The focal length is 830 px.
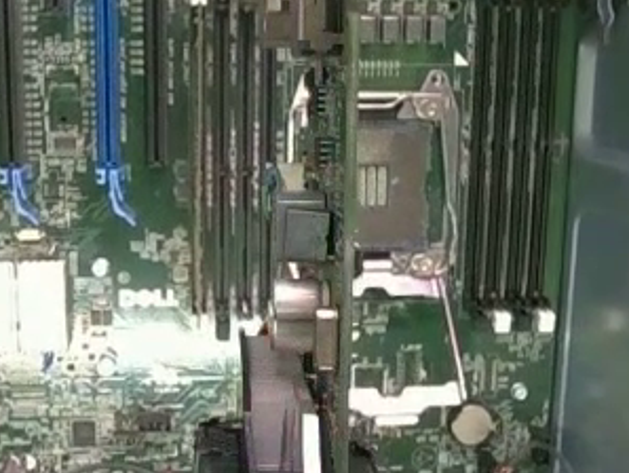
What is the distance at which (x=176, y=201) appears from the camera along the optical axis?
1.185ft

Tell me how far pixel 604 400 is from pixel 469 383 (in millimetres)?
62

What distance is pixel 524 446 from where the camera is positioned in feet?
1.34

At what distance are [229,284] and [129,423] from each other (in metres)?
0.08

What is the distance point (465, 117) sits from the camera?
14.77 inches

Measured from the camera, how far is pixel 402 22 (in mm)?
361

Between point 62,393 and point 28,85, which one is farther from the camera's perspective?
point 62,393

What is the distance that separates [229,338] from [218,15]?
14.3 cm

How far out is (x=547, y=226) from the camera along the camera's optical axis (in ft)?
1.28

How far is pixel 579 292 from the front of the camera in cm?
38.5

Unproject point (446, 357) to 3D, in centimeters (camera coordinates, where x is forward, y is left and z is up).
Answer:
(39.8, -6.1, -5.6)

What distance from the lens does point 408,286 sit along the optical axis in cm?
37.7

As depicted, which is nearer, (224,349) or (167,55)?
(167,55)

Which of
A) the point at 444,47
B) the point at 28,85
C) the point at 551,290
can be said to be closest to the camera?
the point at 28,85

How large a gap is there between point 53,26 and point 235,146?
9.2cm

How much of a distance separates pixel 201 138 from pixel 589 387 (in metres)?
0.20

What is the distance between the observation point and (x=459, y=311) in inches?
15.47

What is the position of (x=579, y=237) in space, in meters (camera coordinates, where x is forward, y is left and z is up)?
(0.384, -0.118, 0.000)

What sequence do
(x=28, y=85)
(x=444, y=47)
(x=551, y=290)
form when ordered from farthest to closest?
(x=551, y=290)
(x=444, y=47)
(x=28, y=85)

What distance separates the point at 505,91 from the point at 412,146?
0.156 ft

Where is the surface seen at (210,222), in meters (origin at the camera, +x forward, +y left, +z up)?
(0.364, 0.046, 0.006)

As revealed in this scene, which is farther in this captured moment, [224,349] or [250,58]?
[224,349]

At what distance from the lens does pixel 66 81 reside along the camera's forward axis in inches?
13.53
